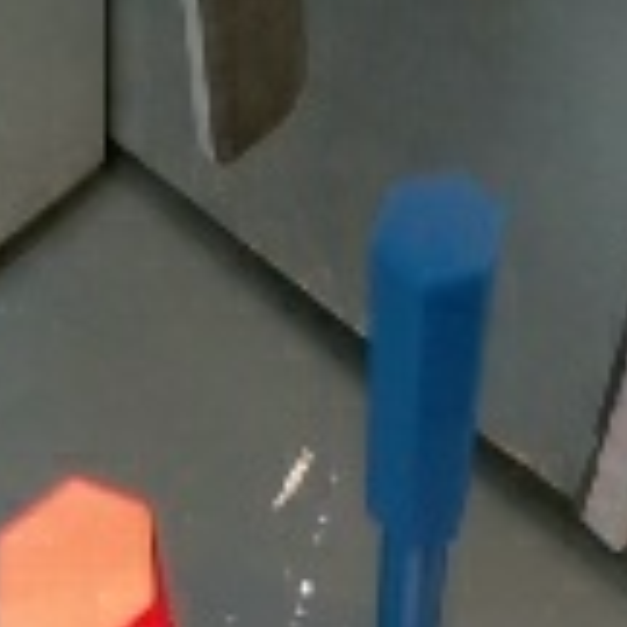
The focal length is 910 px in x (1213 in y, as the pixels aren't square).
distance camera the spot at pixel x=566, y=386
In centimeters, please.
24.0 centimeters
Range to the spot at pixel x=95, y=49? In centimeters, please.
32.9 centimeters
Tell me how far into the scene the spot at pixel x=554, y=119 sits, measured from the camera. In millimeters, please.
249 millimeters
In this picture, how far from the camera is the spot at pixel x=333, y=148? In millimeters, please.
284 millimeters
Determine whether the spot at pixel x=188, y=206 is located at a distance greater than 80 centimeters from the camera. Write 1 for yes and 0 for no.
0
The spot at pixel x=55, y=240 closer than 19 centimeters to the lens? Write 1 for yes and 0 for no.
0
